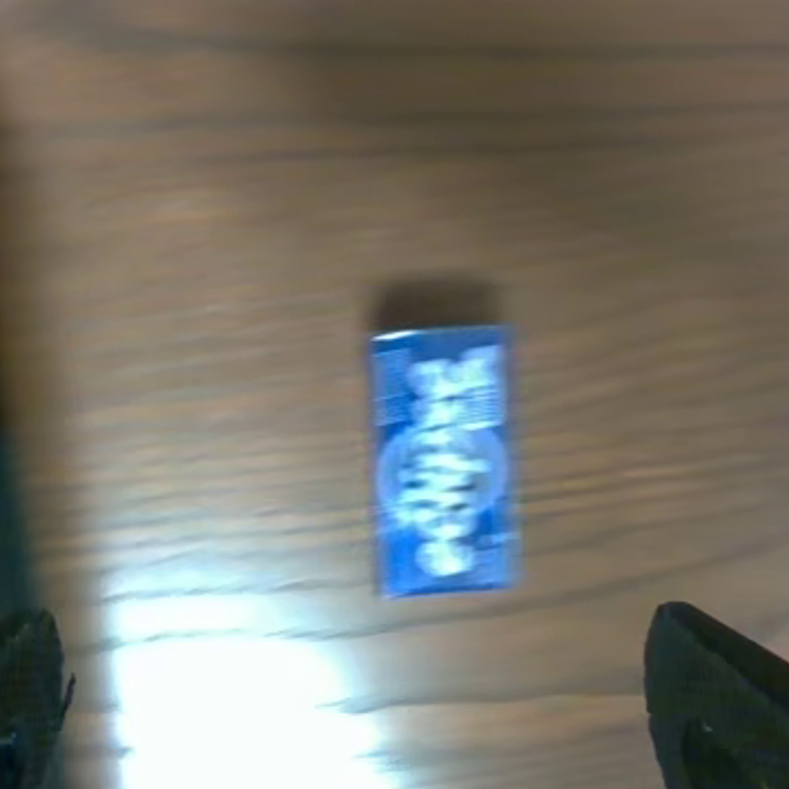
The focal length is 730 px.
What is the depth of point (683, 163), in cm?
22.6
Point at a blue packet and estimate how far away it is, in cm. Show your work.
Pixel: (440, 462)
Edge pixels: (437, 327), (449, 592)
Size in the image = sqrt((449 - 437)^2 + (592 - 327)^2) = 265 px
Actual size ≈ 7.7 cm
Depth = focal length * actual size / size in the image = 730 * 7.7 / 265 = 21.2 cm
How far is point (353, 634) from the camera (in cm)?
23.3
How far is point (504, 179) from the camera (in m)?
0.22
